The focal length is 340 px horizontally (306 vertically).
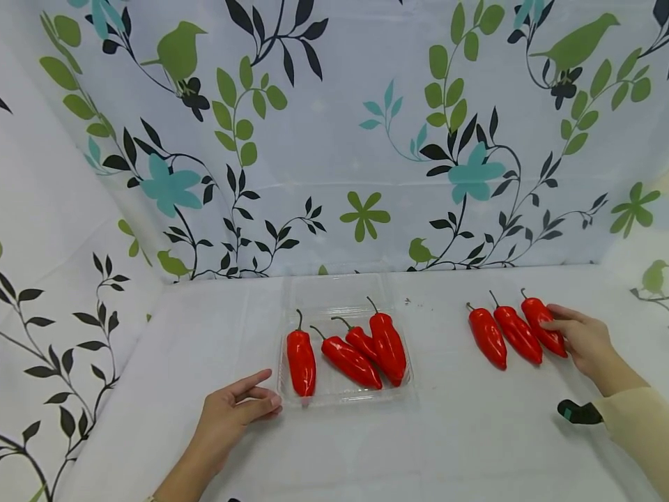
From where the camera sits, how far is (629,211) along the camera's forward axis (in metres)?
0.669

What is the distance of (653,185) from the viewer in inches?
24.11

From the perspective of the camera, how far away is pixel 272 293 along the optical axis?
72.1 cm

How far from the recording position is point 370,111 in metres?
0.531

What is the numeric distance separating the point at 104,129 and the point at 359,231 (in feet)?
1.567

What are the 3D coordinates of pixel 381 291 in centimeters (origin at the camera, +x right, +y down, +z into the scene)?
(10.2, 9.7, 72.3)

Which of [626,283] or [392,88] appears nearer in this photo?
[392,88]

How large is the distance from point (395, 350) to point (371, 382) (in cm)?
6.8

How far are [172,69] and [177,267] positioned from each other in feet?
1.409

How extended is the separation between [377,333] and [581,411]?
1.004ft

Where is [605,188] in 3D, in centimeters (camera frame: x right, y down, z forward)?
(52.8, -13.5, 62.7)

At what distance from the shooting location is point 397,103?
0.522 meters

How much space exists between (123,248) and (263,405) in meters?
0.398

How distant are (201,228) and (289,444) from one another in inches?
18.10

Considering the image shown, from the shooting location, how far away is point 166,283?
762mm

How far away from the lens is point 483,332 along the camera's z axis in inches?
23.29

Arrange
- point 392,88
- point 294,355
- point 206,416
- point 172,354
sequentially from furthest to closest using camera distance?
1. point 172,354
2. point 294,355
3. point 392,88
4. point 206,416

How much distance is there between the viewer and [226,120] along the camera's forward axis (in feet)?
1.774

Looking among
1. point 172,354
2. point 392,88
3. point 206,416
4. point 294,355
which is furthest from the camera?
point 172,354

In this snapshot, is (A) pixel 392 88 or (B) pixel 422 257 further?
(B) pixel 422 257

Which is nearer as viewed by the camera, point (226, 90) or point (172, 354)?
point (226, 90)

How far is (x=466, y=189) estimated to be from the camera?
2.062 feet

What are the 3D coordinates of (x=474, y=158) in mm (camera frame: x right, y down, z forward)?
(248, -183, 583)
